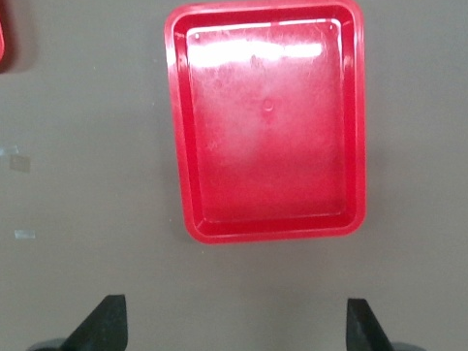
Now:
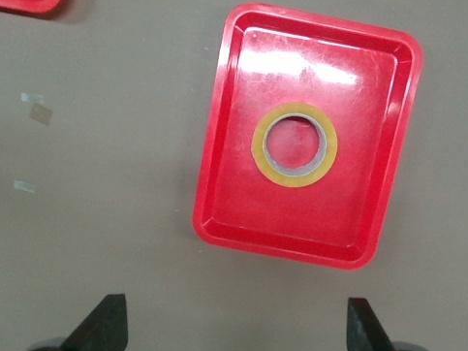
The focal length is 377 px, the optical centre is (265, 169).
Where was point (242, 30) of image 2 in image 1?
[183, 34]
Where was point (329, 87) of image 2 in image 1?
[282, 66]
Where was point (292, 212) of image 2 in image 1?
[278, 194]
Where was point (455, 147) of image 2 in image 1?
[419, 92]
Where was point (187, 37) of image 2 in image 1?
[134, 54]
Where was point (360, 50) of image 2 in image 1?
[302, 23]
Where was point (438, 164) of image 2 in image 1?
[406, 112]
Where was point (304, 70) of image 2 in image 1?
[253, 56]
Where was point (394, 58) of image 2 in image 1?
[336, 22]
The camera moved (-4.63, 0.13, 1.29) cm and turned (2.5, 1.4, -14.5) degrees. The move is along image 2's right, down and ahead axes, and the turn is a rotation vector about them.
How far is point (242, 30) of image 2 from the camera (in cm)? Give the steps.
Same point in image 1: (183, 34)
Lens distortion: small
With the camera's turn undone = (183, 34) rotated by (-2.5, -1.4, 14.5) degrees = (209, 34)
Parallax in x = 209 - 242 = -33 px
Pixels from centre = 209 - 265 = -56 px
Depth = (focal length × move right - pixels from centre × move ahead) / parallax = (377 × (-4.63) - (-56) × 1.29) / (-33) = (-1745.51 - (-72.24)) / (-33) = -1673.27 / (-33) = 50.7 cm
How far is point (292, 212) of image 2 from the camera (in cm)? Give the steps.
Same point in image 1: (278, 194)
Lens distortion: small
With the camera's turn undone = (278, 194) rotated by (-2.5, -1.4, 14.5) degrees = (260, 212)
Parallax in x = 260 - 292 = -32 px
Pixels from centre = 260 - 265 = -5 px
Depth = (focal length × move right - pixels from centre × move ahead) / parallax = (377 × (-4.63) - (-5) × 1.29) / (-32) = (-1745.51 - (-6.45)) / (-32) = -1739.06 / (-32) = 54.3 cm
